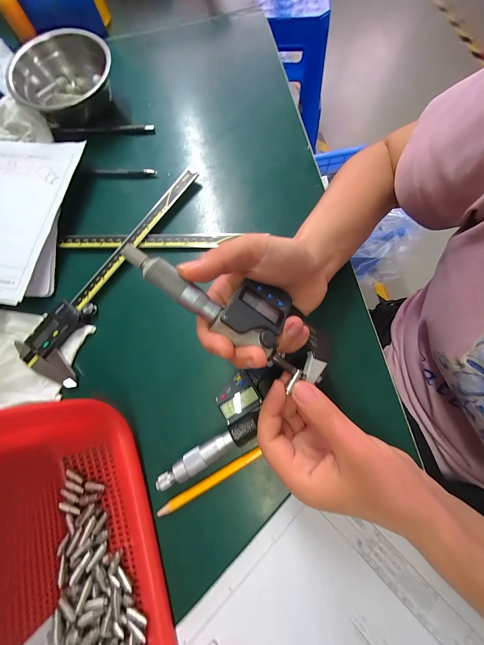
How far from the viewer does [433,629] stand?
0.183 meters

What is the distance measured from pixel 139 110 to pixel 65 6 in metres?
0.180

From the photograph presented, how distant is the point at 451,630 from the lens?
18.1 centimetres

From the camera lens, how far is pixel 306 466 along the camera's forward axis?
0.156 metres

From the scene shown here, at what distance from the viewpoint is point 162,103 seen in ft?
1.098

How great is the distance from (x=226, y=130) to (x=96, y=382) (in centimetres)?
35.3

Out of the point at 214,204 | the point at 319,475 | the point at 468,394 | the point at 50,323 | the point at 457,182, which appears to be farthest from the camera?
the point at 214,204

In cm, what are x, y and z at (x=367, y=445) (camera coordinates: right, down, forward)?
(7.4, 7.2, 14.0)

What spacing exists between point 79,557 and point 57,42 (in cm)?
55.7

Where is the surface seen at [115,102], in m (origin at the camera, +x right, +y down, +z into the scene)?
(-0.183, -0.320, 0.345)

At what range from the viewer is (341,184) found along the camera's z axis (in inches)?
9.44

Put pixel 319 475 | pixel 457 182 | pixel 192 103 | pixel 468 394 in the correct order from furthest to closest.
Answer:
pixel 192 103 > pixel 468 394 > pixel 457 182 > pixel 319 475

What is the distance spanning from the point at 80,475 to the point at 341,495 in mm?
223

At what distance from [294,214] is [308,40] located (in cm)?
103.0

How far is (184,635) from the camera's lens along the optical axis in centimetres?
19.8

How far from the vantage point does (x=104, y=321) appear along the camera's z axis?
26.7 centimetres

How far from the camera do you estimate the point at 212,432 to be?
22.1 centimetres

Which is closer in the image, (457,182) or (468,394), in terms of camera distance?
(457,182)

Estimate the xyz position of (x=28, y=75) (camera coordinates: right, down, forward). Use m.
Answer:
(-0.262, -0.304, 0.293)

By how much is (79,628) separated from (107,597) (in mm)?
22

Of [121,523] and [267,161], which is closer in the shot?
[121,523]

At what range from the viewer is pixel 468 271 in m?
0.183

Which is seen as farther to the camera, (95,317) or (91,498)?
(95,317)
